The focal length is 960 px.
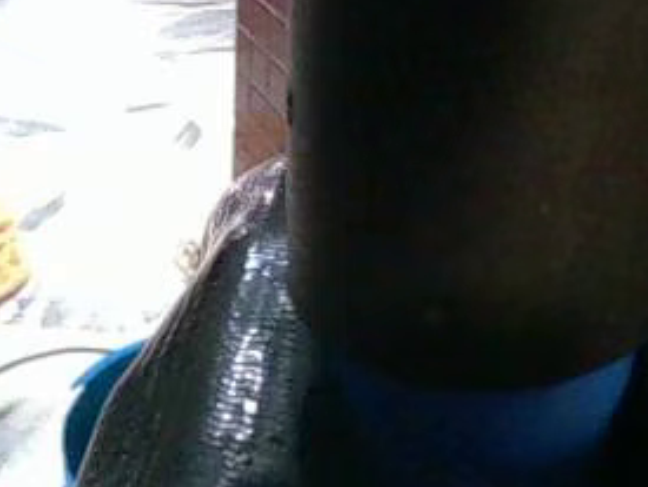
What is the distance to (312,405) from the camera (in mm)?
62

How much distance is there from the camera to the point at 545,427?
2.40 inches

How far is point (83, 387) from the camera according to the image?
931 mm

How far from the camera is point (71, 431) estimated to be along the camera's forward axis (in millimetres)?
902

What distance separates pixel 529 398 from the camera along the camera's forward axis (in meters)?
0.06

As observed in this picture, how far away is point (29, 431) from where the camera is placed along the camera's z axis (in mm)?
1206

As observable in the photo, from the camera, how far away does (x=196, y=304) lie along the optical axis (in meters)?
0.07

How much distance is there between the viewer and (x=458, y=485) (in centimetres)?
6.3
